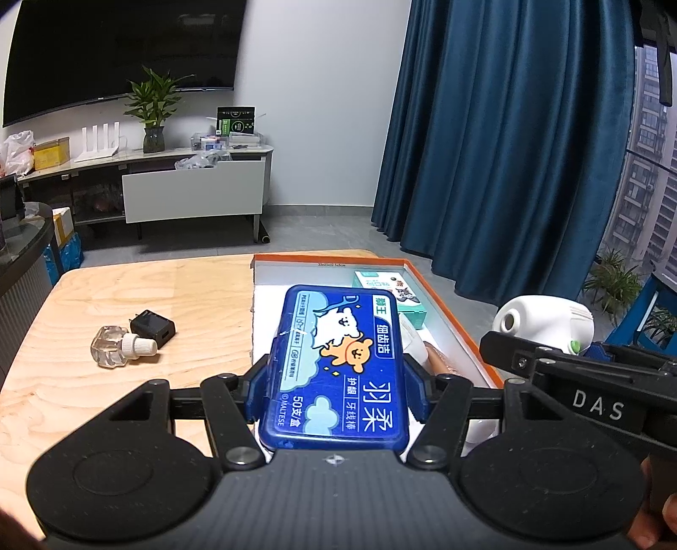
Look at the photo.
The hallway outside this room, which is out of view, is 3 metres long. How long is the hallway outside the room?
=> The hallway is 3 metres long.
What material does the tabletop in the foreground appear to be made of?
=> Light-coloured wood
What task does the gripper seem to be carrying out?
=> It seems to be picking up a small blue box from, or placing it into, an open container.
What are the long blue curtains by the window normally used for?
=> They are normally used to block light and give privacy.
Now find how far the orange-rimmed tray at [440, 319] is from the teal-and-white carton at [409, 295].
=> 5.7 cm
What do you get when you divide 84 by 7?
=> Twelve
